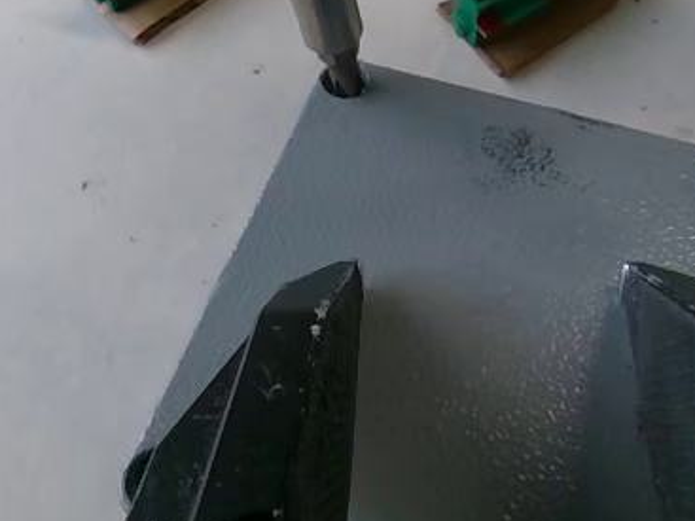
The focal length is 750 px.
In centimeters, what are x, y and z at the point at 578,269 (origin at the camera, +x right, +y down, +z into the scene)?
(3.2, 0.1, 10.2)

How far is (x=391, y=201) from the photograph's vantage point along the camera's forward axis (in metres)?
0.108

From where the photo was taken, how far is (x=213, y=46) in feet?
0.656

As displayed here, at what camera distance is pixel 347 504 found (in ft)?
0.259

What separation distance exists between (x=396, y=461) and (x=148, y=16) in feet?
0.515

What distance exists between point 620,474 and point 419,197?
0.153ft

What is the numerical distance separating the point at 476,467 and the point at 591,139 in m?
0.054

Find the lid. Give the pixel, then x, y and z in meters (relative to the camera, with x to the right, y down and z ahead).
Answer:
[476,323], at (0.018, 0.008, 0.101)

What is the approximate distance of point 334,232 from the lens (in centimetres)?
10.7

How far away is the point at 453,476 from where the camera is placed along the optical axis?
3.31 inches

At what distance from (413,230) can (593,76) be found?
0.345ft

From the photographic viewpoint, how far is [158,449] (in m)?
0.064

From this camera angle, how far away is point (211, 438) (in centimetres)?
6.4

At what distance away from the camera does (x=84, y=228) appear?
176 millimetres

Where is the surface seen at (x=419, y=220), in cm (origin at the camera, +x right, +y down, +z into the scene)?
(1.0, -0.6, 10.7)

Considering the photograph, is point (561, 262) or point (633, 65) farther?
point (633, 65)

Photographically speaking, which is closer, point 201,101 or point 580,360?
point 580,360
